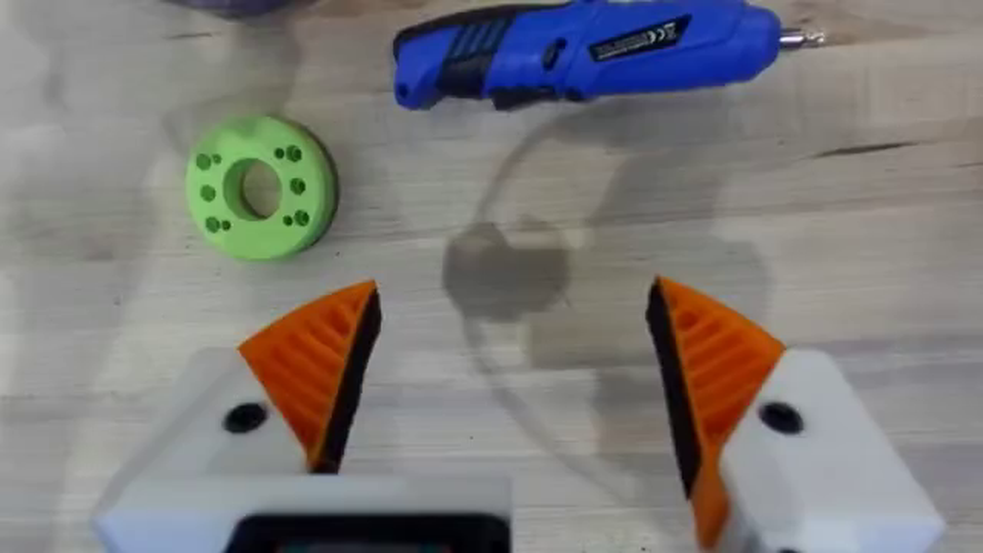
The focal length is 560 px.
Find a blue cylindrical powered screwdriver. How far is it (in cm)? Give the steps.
Location: (519, 54)
Opposite edges: (397, 64), (824, 35)
Apparent size = sqrt((824 - 397)^2 + (64 - 35)^2) = 428 px
True size: about 23.9 cm
Distance = focal length * true size / apparent size = 560 * 23.9 / 428 = 31.3 cm
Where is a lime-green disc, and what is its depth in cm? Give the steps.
Location: (261, 139)
Opposite edges: (186, 188), (335, 188)
Apparent size = 335 - 186 = 149 px
True size: about 9.1 cm
Distance = focal length * true size / apparent size = 560 * 9.1 / 149 = 34.2 cm
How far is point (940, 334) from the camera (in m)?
0.329
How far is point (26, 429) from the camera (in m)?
0.404
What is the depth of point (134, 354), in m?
0.387
